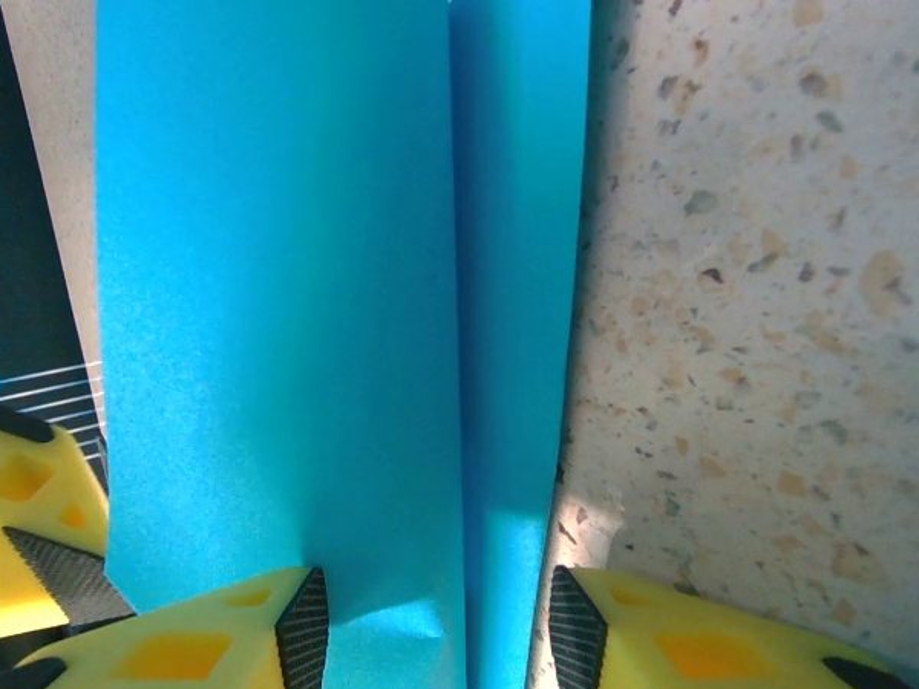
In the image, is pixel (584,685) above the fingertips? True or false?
false
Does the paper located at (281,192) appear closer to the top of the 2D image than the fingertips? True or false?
true
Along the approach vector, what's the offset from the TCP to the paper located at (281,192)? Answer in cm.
about 1.5 centimeters
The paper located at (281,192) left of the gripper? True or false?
true
